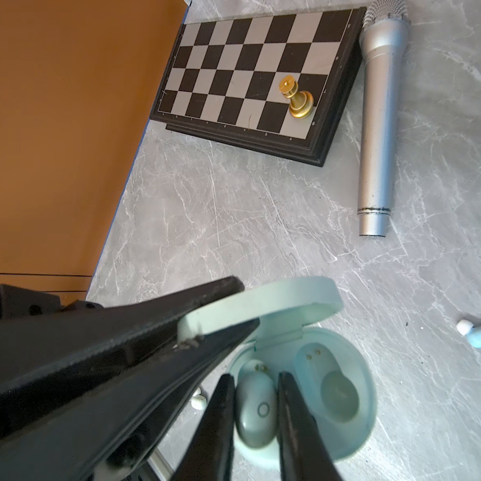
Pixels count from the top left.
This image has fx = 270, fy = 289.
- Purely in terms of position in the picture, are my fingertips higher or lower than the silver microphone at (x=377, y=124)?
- Lower
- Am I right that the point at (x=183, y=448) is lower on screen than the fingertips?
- Yes
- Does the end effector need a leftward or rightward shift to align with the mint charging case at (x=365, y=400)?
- Right
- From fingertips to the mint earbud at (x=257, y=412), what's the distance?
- About 0.8 cm
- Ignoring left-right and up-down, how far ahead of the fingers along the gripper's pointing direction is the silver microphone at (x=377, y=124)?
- About 22.4 cm
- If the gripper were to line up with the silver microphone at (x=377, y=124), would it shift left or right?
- Right
